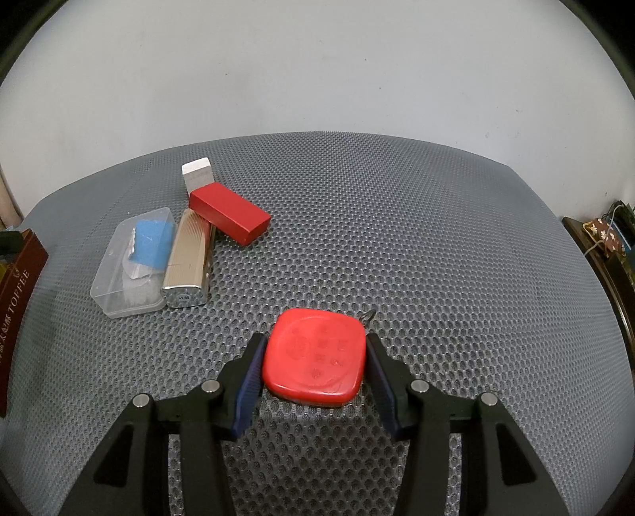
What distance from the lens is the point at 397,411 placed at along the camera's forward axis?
0.07m

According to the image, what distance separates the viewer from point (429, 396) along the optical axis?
0.07m

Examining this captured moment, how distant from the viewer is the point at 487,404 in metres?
0.06

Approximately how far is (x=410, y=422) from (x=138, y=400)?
0.317 ft

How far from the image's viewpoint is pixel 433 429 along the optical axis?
56 millimetres

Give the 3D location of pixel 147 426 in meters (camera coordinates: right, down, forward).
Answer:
(-0.055, 0.050, 0.051)

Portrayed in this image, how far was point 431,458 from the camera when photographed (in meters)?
0.04

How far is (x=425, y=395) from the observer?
0.07 m

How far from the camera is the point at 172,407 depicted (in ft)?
0.21

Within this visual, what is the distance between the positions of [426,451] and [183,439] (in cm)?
6.9

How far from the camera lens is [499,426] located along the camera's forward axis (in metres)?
0.05

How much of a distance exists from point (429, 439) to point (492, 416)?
27 millimetres

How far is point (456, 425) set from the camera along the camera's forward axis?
0.06m

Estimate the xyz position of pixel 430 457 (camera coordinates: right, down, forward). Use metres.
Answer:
(0.030, 0.050, 0.045)

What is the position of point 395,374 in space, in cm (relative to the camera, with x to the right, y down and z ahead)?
(3.3, 4.3, 9.1)
